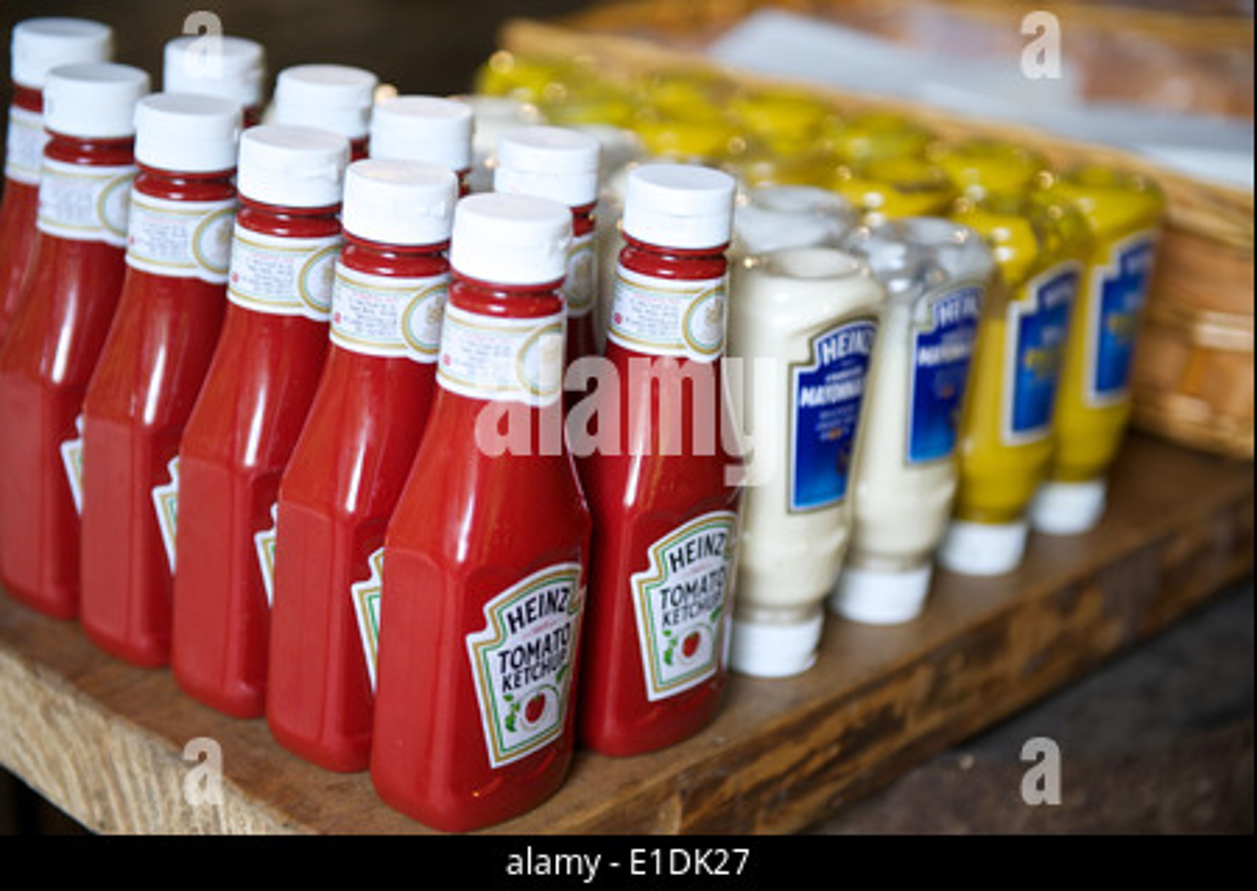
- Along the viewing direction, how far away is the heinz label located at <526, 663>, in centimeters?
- That's 83.3 cm.
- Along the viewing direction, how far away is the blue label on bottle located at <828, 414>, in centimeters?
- That's 91.6 cm.
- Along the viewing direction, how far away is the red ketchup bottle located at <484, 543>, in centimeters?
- That's 80.6 cm.
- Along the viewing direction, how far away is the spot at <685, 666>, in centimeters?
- That's 90.1 cm.
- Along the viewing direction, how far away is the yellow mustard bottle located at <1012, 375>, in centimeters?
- That's 103.1 cm.
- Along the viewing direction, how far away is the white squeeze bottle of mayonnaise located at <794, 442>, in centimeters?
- That's 91.3 cm.
